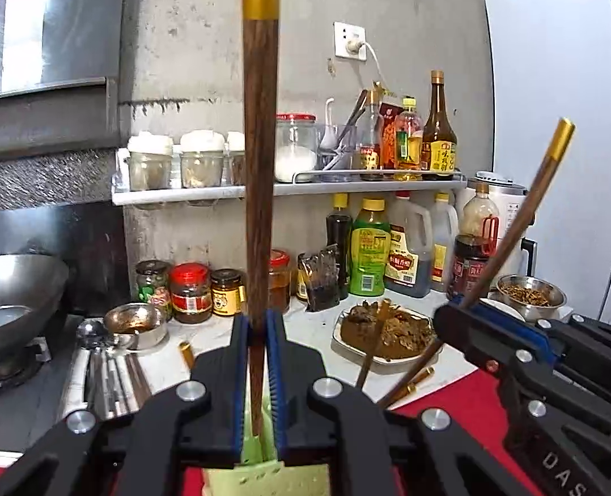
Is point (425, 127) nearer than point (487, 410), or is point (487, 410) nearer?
point (487, 410)

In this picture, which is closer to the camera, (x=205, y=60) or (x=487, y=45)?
(x=205, y=60)

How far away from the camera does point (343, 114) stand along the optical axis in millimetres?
667

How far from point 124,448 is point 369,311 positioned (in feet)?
2.265

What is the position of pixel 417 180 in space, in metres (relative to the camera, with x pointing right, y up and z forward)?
(0.261, 0.151, 0.766)

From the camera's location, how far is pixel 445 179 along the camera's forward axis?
805mm

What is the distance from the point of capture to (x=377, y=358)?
56.4cm

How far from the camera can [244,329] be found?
10.9 cm

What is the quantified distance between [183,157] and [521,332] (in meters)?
0.583

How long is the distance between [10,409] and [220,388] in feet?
1.733

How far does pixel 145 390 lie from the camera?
47.4cm

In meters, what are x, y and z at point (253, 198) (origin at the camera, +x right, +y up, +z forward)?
(-0.013, 0.012, 0.083)

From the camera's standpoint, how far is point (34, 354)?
0.450 metres

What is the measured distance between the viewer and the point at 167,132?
2.078 feet

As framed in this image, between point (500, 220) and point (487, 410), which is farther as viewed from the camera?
point (500, 220)

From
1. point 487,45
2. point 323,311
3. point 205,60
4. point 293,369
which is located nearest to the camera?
point 293,369

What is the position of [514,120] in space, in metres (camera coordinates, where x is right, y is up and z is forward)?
(0.672, 0.383, 0.903)

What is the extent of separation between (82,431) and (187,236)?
27.30 inches

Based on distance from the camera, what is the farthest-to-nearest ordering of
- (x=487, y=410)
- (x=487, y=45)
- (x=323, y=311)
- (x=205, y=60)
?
1. (x=487, y=45)
2. (x=323, y=311)
3. (x=205, y=60)
4. (x=487, y=410)

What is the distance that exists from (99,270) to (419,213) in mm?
757

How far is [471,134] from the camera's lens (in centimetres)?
97.6

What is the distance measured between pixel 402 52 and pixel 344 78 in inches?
8.27

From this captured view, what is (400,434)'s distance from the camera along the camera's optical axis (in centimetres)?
7.3
